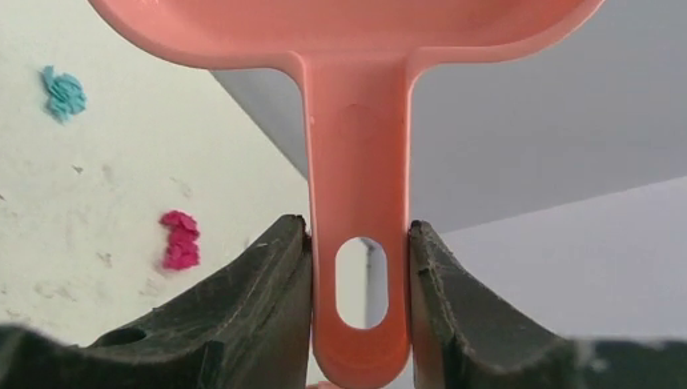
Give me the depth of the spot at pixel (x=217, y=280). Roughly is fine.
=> around 0.10 m
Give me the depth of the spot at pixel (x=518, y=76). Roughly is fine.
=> around 0.84 m
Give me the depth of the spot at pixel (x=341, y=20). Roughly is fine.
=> around 0.15 m
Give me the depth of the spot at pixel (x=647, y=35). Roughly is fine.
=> around 0.76 m
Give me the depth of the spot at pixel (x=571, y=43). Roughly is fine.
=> around 0.78 m
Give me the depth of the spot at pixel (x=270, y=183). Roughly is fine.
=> around 0.93 m
